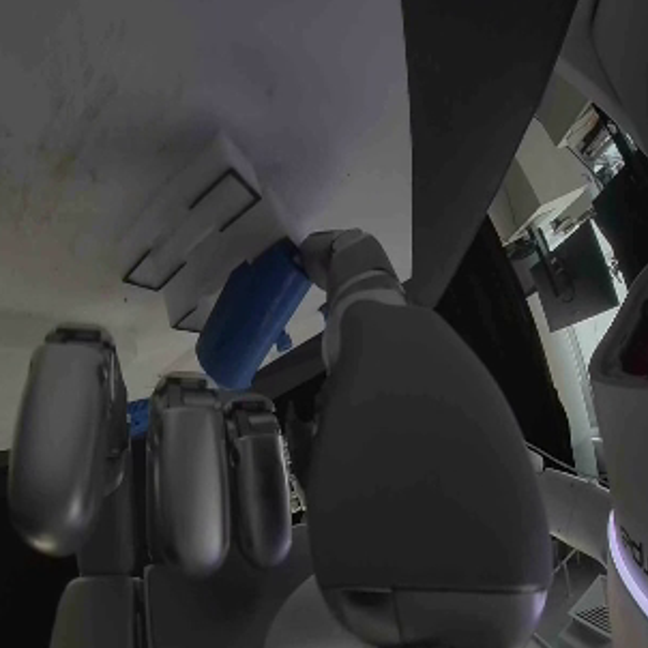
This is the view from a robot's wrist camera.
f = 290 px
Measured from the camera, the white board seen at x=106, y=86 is 1.9 inches away.
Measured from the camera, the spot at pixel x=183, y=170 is 3.2 inches away.
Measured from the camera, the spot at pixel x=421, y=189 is 6.9 inches away.
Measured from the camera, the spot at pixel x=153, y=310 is 5.4 inches away.
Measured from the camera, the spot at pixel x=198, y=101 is 2.6 inches away.
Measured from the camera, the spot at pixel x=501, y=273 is 50.3 inches away.
